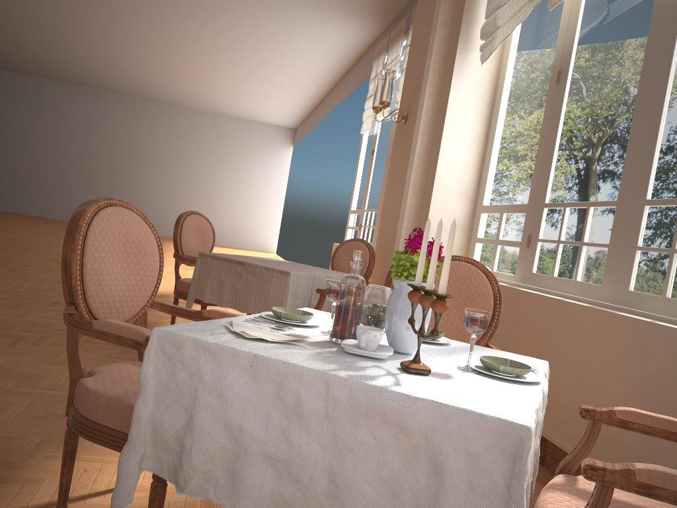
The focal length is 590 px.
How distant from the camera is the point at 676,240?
7.93 feet

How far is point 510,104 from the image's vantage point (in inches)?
161

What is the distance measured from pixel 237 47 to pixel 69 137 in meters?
8.89

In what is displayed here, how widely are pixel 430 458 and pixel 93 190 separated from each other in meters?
18.2

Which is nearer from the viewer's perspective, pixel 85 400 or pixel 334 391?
pixel 334 391

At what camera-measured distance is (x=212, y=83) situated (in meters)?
14.0

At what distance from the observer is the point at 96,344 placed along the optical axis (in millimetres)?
3710

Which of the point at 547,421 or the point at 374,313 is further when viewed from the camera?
the point at 547,421

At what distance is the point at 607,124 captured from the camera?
2990 millimetres

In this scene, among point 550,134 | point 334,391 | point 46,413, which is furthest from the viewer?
point 550,134

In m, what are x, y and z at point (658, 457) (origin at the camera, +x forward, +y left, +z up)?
(2.14, -1.17, -0.72)

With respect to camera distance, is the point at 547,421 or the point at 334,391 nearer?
the point at 334,391

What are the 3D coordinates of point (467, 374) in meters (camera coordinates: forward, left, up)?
(1.28, -0.28, -0.25)

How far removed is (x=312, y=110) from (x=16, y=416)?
1361 centimetres

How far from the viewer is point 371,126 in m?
7.80

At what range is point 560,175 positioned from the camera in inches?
131

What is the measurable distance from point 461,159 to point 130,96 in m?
15.5

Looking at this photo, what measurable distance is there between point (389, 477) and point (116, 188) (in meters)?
18.1

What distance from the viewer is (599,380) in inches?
99.2

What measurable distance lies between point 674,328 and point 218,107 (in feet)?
53.4

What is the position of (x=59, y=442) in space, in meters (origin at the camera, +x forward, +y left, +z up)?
(2.18, 1.04, -0.68)

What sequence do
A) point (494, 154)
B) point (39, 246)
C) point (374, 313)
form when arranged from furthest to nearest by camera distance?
1. point (39, 246)
2. point (494, 154)
3. point (374, 313)

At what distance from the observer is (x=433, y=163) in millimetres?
4375
